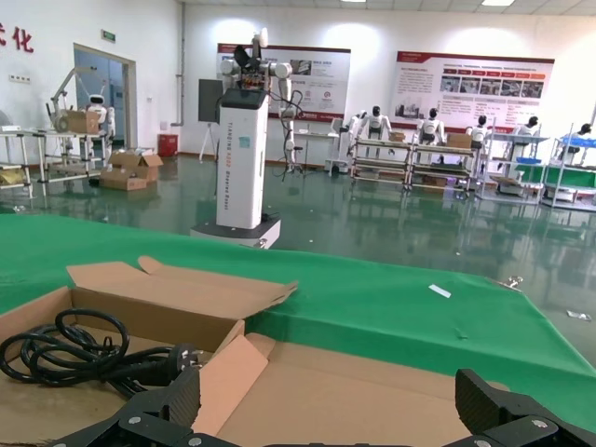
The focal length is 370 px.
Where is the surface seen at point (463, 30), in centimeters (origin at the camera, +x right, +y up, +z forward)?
(265.0, 317.4, 585.9)

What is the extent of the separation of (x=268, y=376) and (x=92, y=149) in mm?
5690

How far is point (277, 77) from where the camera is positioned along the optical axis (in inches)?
103.30

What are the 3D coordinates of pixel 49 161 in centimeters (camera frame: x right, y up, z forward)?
(-335.1, 86.0, 483.5)

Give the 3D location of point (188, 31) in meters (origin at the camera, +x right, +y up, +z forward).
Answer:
(-2.074, 3.623, 6.735)

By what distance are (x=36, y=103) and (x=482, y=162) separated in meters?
6.467

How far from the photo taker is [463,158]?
18.843 ft

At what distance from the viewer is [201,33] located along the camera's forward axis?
6660mm

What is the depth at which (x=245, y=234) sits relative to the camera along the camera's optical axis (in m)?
2.542

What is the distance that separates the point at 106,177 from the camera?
15.774 ft

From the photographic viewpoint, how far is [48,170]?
484.9 centimetres

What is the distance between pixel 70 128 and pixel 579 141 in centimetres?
678.6

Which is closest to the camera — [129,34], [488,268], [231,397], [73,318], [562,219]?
[231,397]

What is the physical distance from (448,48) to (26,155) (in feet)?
20.811

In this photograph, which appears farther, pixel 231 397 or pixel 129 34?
pixel 129 34

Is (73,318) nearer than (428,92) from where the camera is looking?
Yes

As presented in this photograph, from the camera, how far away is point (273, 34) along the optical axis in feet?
21.005

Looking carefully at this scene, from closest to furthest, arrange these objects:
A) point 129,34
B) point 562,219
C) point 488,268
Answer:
1. point 488,268
2. point 562,219
3. point 129,34

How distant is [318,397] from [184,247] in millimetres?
524

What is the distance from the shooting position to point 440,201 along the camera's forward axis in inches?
206.17

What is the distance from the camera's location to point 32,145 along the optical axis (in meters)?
4.509

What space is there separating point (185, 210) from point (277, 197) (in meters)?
1.234

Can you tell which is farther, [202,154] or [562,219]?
[202,154]
